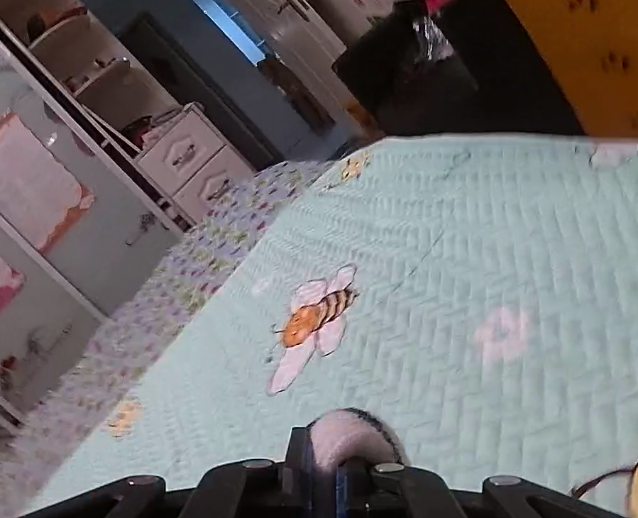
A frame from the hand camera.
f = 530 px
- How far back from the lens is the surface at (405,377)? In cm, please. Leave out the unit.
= 39.2
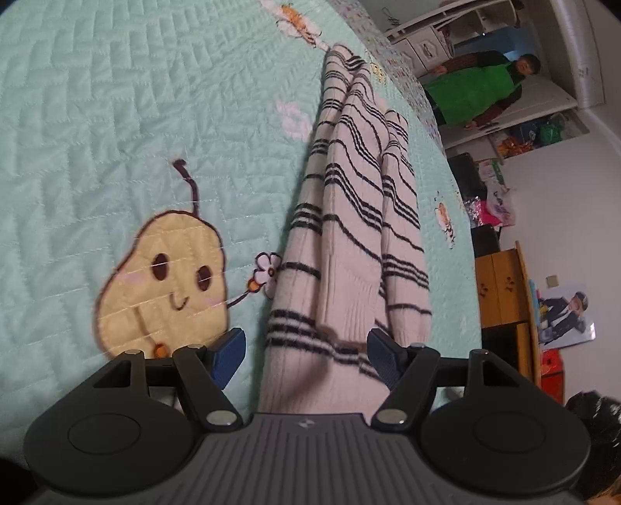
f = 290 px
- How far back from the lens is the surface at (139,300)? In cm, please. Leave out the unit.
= 12.0
